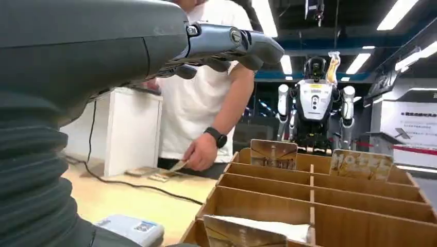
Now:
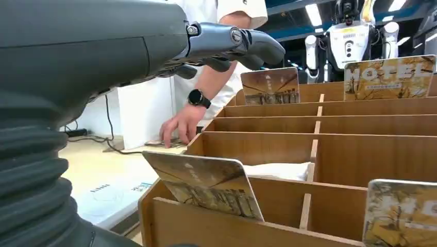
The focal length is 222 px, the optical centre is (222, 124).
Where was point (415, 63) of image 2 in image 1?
[380, 158]
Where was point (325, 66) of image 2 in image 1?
[292, 111]
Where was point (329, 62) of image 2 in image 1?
[295, 108]
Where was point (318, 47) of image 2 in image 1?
[289, 95]
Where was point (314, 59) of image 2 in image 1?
[285, 106]
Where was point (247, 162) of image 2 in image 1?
[255, 217]
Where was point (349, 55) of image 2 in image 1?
[314, 107]
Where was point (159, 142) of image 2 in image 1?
[140, 172]
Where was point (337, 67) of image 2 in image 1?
[304, 116]
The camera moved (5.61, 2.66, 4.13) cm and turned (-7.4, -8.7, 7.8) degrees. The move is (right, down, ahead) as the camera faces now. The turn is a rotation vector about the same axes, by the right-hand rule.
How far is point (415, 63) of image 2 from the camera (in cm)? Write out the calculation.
In image 1: (380, 158)
Lens distortion: small
With the camera's turn undone = (380, 158) rotated by (7.4, 8.7, -7.8) degrees = (438, 105)
Parallax in y = 105 - 63 = 42 px
Pixels from centre = 105 - 124 = -19 px
Depth = (focal length * move down - pixels from centre * move ahead) / parallax = (222 * 2.66 - (-19) * 4.13) / 42 = (590.52 - (-78.47)) / 42 = 668.99 / 42 = 15.9 cm
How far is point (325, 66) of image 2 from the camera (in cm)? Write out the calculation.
In image 1: (292, 111)
Lens distortion: small
With the camera's turn undone = (292, 111) rotated by (7.4, 8.7, -7.8) degrees = (328, 67)
Parallax in x = 328 - 325 = 3 px, too small to triangulate
Estimated depth ~ 180.4 cm
